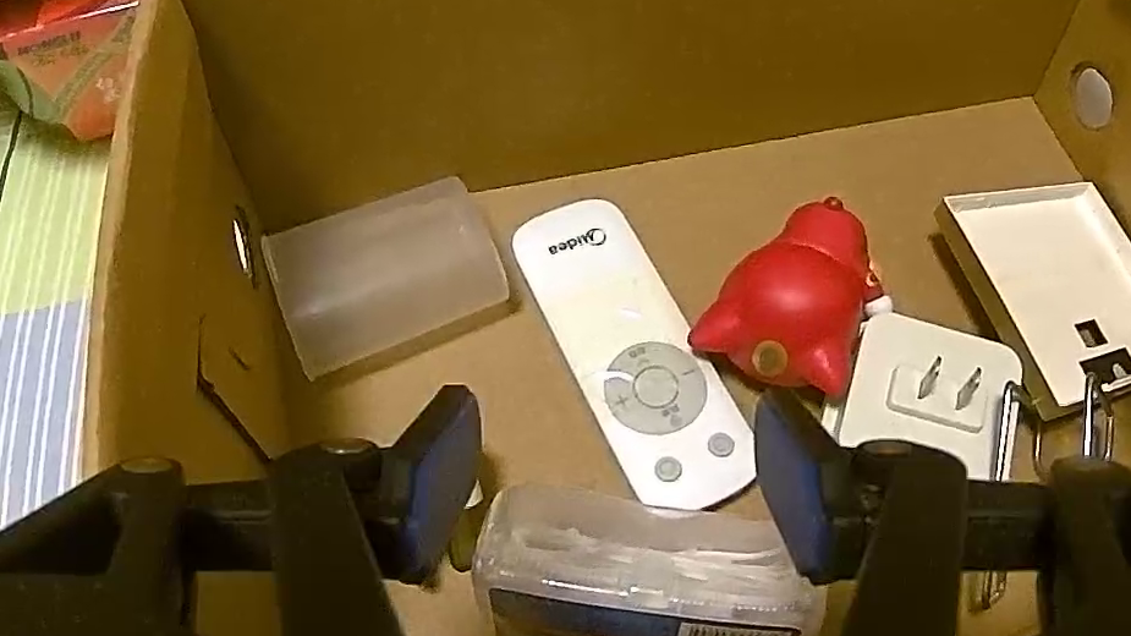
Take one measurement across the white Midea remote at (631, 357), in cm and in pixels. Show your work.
Physical size ≈ 3.9 cm
Edges: (580, 385), (689, 327)
Size in the image = sqrt((689 - 580)^2 + (385 - 327)^2) = 123 px
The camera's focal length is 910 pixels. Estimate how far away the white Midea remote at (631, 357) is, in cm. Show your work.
Distance = focal length * physical size / size in the image = 910 * 3.9 / 123 = 28.9 cm
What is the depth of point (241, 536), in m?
0.090
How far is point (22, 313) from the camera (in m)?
0.292
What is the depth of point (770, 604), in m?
0.193
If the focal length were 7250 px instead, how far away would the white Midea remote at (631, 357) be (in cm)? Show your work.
Distance = focal length * physical size / size in the image = 7250 * 3.9 / 123 = 229.9 cm
